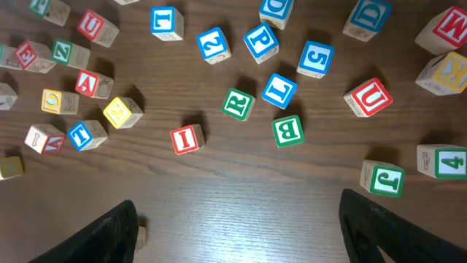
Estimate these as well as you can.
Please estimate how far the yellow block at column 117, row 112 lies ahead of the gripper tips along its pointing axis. 20.6 centimeters
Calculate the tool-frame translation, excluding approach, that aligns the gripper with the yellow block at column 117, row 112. left: 14.4 centimeters, down: 3.2 centimeters
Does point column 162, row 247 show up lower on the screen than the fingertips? yes
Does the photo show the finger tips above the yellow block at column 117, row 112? no
